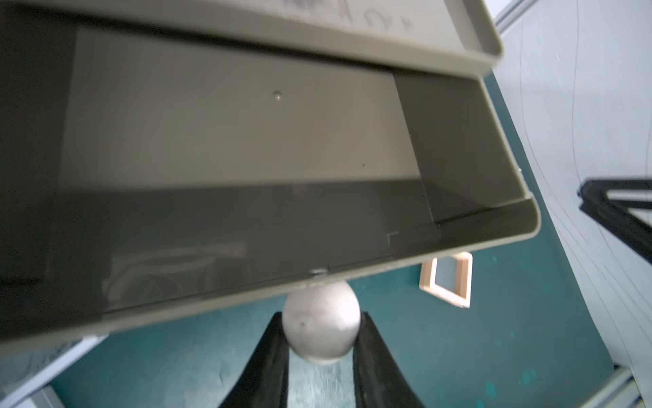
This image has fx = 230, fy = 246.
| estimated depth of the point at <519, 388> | 31.6 centimeters |
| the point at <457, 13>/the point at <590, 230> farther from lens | the point at <590, 230> |
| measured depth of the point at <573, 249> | 46.4 centimeters |
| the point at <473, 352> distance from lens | 30.7 centimeters |
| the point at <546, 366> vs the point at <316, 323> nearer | the point at <316, 323> |
